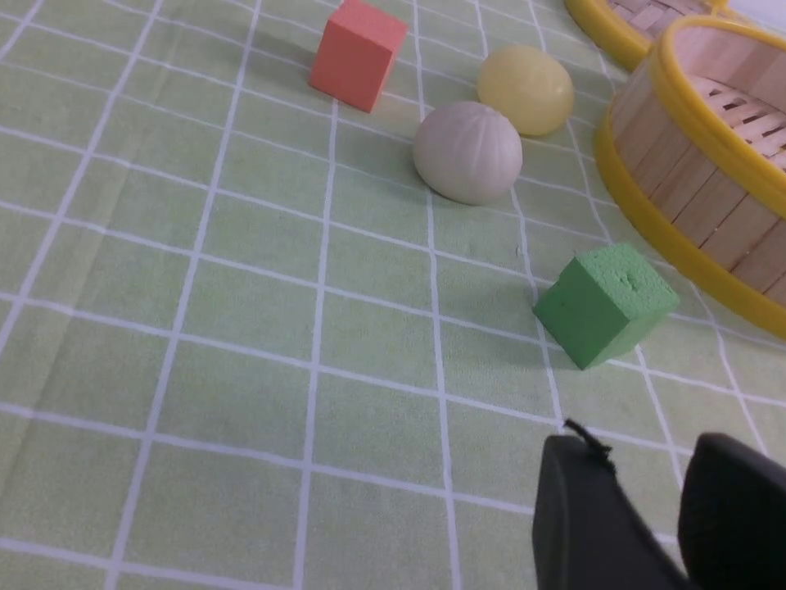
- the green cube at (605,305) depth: 28.1 cm.
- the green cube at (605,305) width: 4.8 cm.
